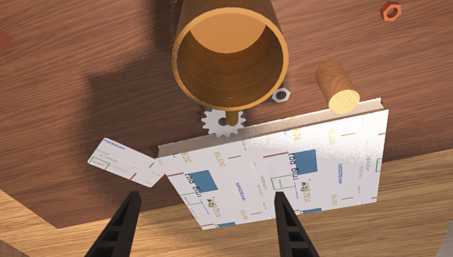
Could you tell me how far to the left or right the nut near (x=282, y=96) is from the fingers (centimetres)?
right 6 cm
Say how far the tool tip is from the nut near (x=393, y=14). Measure in centimetres.
21 cm
How far must I translate sideways so my jaws align with the mug near (x=229, y=54) (centimetres)?
right 1 cm
How far must I push the gripper forward so the fingertips line up with the gear near (x=220, y=123) (centimetres)?
15 cm
